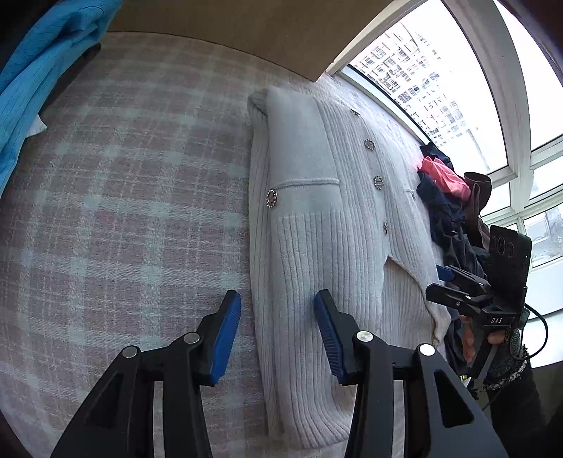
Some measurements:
white ribbed cardigan (x, y) - x=317, y=218
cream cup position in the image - Cream cup not found
